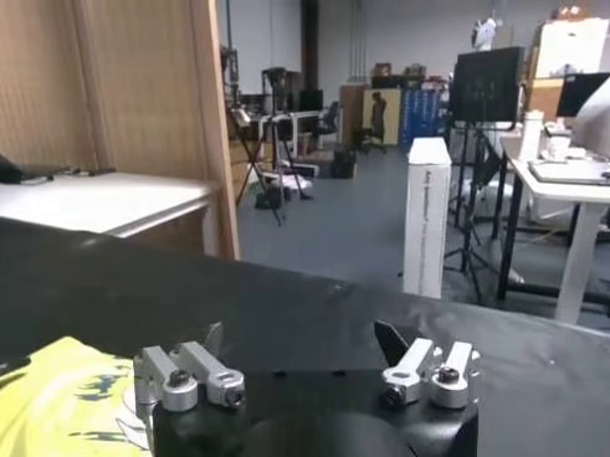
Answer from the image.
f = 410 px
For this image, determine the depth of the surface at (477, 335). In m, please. It's 0.51 m away.
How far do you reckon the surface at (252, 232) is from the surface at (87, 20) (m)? Somewhere around 1.96 m.
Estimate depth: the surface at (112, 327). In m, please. Somewhere near 0.53 m.
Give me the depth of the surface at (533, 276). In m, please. About 2.50 m from the camera.
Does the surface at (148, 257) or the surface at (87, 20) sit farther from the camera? The surface at (87, 20) lies farther out.
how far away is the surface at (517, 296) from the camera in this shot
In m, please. I'd say 2.23 m.
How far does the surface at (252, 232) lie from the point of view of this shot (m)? Looks like 3.32 m.
